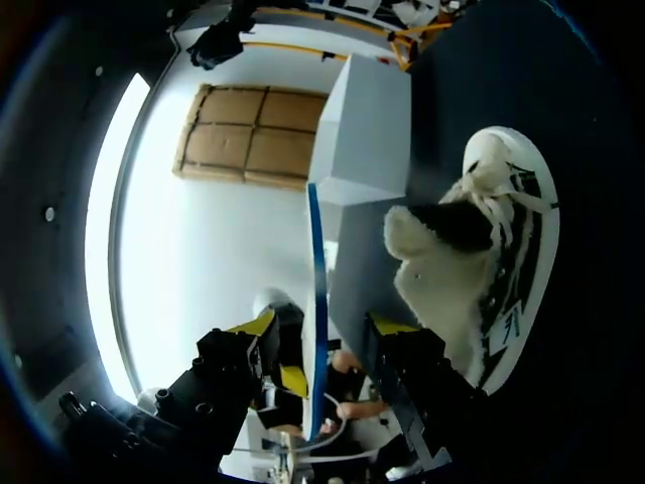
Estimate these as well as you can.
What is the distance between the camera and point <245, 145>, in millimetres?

1326 millimetres

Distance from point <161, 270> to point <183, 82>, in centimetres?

175.2 centimetres

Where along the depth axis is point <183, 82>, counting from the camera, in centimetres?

128.6 centimetres

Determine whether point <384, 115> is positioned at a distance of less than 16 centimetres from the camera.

no

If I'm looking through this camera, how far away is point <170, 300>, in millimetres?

1353 millimetres

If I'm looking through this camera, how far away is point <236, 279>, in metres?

1.470 metres

